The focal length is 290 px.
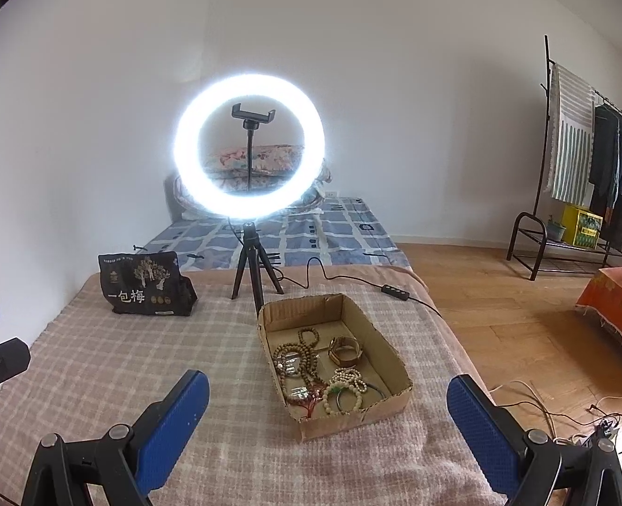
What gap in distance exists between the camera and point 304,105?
0.44 m

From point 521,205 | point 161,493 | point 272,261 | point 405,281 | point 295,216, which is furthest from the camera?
point 521,205

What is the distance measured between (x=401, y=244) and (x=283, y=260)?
4.151 feet

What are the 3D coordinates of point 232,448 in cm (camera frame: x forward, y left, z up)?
(30.0, 10.6, -24.8)

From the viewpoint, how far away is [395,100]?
158.5 cm

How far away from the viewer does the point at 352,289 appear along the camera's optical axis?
0.68m

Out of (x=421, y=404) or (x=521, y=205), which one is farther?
(x=521, y=205)

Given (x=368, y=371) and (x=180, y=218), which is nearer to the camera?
(x=368, y=371)

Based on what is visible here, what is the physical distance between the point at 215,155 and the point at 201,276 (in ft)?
2.53

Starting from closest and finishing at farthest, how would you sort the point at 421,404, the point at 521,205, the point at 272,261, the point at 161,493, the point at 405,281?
the point at 161,493 → the point at 421,404 → the point at 405,281 → the point at 272,261 → the point at 521,205

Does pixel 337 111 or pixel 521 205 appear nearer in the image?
pixel 337 111

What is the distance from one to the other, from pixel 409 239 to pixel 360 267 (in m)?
1.29

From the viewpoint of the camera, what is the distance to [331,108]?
1618 millimetres

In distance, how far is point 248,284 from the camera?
0.71 m

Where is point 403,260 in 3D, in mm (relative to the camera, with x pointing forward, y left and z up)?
(881, -292, -19)

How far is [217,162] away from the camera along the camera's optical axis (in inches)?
49.10

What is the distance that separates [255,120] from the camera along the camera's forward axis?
436 millimetres

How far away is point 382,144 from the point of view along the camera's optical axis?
1700 millimetres

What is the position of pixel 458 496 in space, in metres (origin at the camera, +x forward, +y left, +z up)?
(0.209, -0.171, -0.277)

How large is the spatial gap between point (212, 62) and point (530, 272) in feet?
8.18

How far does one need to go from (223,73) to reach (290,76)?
42.5cm

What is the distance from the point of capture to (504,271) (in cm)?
153.6

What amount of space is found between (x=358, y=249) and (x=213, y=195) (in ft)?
1.93
